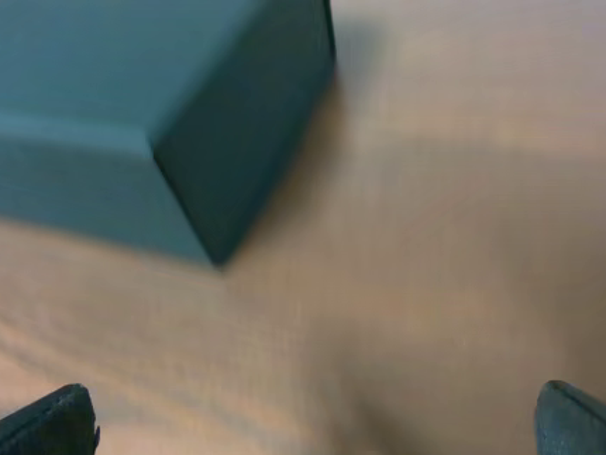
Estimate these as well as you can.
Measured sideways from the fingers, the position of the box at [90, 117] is 82 millimeters left.
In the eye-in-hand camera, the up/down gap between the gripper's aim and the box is 46 millimeters up.
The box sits 171 millimeters from the camera.
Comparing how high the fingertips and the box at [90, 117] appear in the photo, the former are lower.
